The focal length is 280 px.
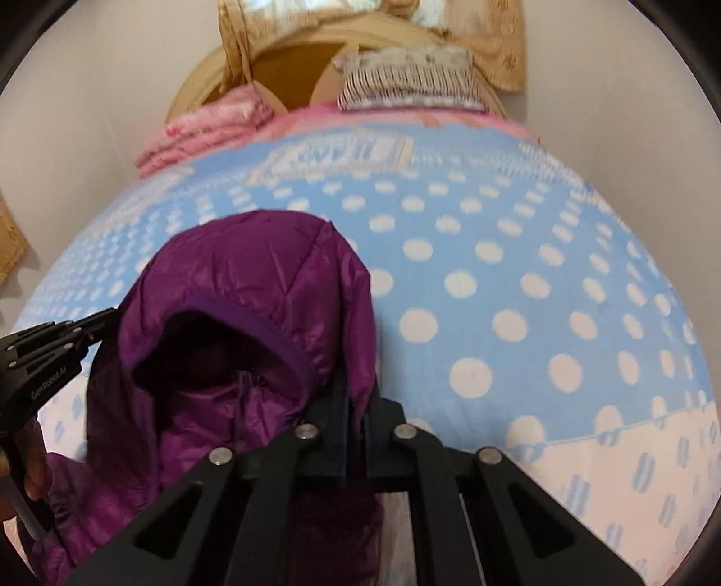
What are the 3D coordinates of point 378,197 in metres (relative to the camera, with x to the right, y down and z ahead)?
(0.035, -0.146, 0.342)

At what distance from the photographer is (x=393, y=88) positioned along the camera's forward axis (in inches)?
30.68

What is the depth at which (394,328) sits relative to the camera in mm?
206

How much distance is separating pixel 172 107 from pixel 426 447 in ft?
6.268

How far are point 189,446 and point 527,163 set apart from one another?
63.3cm

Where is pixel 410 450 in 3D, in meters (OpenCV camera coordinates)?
(0.016, 0.038, 0.067)

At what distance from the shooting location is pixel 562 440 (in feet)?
0.420

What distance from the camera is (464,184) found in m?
0.352

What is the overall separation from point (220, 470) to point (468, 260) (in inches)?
10.00

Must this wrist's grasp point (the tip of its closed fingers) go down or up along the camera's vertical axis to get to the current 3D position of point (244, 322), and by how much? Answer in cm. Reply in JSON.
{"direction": "up", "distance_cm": 3.2}

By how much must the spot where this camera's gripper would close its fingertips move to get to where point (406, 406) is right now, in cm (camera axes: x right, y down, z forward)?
(3.3, 2.5, 3.5)

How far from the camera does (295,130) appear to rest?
0.716 metres

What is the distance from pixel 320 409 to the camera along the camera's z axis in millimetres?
87

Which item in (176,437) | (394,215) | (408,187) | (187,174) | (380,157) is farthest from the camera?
(187,174)

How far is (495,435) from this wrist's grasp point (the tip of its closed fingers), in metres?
0.097

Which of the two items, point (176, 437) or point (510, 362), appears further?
point (510, 362)

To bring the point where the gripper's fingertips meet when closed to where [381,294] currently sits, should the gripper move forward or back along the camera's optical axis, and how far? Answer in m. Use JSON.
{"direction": "forward", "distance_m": 0.101}

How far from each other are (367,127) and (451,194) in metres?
0.451

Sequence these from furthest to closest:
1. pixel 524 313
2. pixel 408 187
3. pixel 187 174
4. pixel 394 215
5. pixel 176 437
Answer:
1. pixel 187 174
2. pixel 408 187
3. pixel 394 215
4. pixel 524 313
5. pixel 176 437

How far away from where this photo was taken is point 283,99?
3.439ft

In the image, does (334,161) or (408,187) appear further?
(334,161)

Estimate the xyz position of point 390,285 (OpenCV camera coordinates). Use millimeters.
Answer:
(33, -20, 236)

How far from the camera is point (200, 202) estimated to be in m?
0.431

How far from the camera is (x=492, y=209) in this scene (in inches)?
11.87

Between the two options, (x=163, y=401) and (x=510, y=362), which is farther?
(x=510, y=362)

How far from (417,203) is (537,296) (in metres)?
0.188

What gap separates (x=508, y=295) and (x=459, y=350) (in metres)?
0.076
